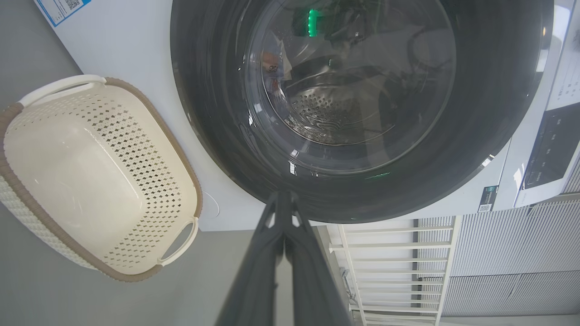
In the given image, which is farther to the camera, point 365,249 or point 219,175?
point 365,249

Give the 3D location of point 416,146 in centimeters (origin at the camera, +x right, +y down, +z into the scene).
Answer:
(18.8, -1.8, 32.8)

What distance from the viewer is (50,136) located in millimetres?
340

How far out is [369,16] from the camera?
284mm

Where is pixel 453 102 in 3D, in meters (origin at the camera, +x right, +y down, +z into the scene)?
(0.217, -0.074, 0.290)

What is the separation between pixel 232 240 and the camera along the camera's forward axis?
2.414ft

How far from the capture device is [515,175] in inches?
13.34

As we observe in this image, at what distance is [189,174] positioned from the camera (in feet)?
1.47

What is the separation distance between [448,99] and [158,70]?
0.44m

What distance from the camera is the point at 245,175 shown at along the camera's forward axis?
381 mm

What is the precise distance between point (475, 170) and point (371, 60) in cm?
21.3

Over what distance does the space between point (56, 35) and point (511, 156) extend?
78.3cm

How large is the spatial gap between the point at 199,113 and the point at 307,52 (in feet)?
0.61

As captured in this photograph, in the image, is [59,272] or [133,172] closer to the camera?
[59,272]

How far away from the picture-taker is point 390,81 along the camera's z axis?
0.32 meters

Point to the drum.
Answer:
[326, 113]

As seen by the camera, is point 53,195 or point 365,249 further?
point 365,249

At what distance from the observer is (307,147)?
1.316ft
